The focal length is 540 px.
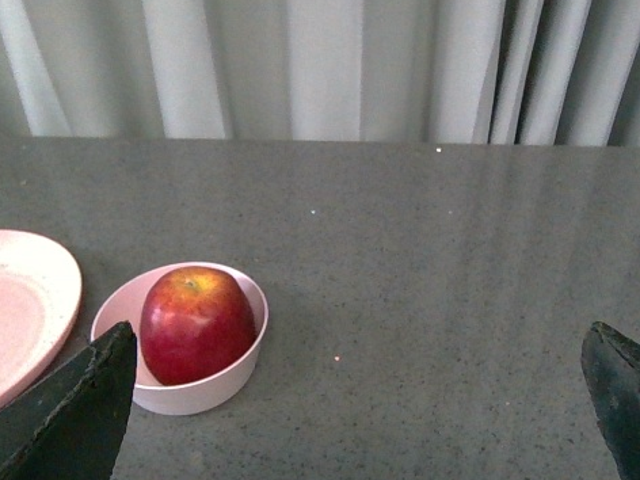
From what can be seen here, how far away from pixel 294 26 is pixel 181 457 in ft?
1.65

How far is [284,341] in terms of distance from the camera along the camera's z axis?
1.394 feet

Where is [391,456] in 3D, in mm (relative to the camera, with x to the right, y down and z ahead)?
(45, 136, 346)

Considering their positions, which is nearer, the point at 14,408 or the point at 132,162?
the point at 14,408

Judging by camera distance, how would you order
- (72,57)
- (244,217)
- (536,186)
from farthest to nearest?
(72,57)
(536,186)
(244,217)

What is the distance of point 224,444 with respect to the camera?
0.35 metres

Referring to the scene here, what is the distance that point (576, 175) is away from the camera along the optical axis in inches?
25.68

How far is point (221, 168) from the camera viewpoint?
26.12 inches

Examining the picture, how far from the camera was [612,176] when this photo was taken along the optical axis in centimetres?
64.8

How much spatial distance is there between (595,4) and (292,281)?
1.525ft

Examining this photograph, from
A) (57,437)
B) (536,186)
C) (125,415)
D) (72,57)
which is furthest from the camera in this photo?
(72,57)

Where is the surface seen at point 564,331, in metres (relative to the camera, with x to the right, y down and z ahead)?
(0.196, 0.073, 0.435)

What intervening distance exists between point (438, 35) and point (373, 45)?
0.261 feet

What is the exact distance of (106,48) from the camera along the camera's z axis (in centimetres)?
69.3

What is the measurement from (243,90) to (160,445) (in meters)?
0.50

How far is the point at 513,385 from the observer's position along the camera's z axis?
39.1 cm

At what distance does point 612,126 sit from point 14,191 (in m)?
0.75

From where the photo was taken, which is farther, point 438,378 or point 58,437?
point 438,378

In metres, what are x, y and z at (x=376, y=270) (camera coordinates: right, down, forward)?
(0.051, 0.027, 0.497)

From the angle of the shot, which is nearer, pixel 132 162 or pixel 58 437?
pixel 58 437

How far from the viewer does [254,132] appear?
2.475 feet

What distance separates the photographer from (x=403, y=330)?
1.428ft

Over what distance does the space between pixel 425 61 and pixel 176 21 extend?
30.9 cm
